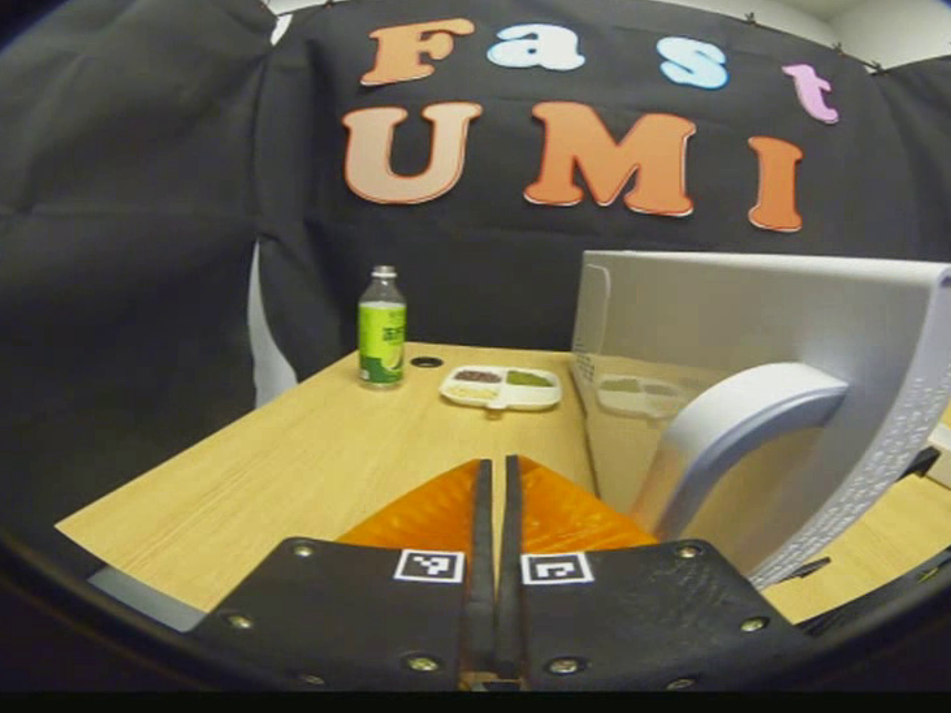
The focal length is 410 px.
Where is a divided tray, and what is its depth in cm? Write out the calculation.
Location: (501, 387)
Edges: (440, 386), (562, 390)
Size in pixels = √((562 − 440)² + (390 − 386)²) = 122 px
Physical size ≈ 17.8 cm
Distance = focal length × physical size / size in pixels = 410 × 17.8 / 122 = 59.8 cm
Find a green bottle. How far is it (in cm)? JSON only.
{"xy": [381, 329], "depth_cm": 52.7}
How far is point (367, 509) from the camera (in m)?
0.286
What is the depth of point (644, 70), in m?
0.807
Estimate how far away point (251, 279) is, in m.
0.910
